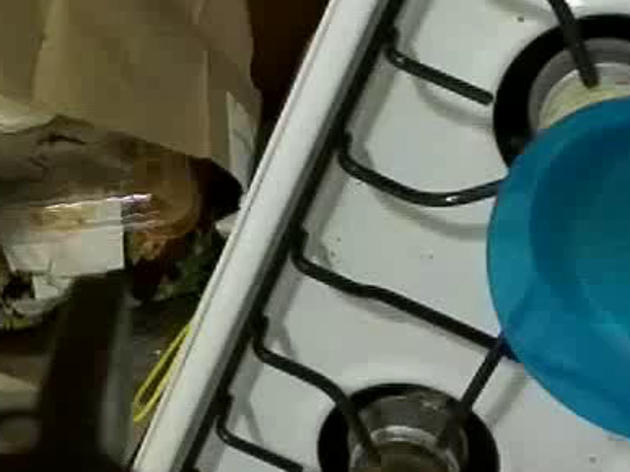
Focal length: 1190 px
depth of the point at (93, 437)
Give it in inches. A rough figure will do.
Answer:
5 inches
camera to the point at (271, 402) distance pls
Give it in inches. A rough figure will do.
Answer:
27 inches
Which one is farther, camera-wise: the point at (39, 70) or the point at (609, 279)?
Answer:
the point at (39, 70)
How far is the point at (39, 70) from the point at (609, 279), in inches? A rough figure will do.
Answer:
14 inches
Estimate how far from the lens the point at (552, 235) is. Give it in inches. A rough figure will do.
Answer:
18 inches
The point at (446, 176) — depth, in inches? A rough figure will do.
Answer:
24 inches
